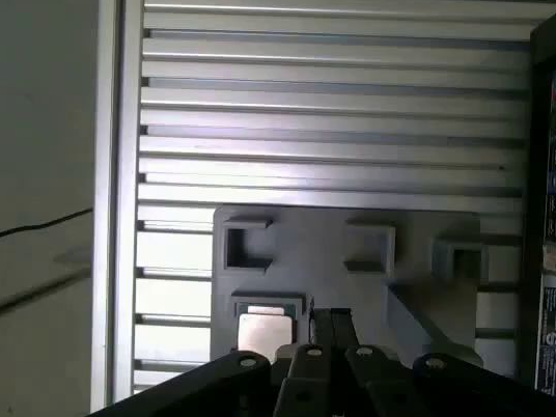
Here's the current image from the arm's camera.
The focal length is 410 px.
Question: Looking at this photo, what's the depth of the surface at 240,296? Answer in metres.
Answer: 0.33 meters.

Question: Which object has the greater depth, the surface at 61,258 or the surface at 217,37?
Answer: The surface at 61,258.

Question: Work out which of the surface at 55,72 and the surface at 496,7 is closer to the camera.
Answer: The surface at 496,7.

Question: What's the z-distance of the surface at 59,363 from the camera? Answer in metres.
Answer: 1.25 meters.

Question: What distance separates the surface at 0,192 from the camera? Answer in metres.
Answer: 1.24 meters.

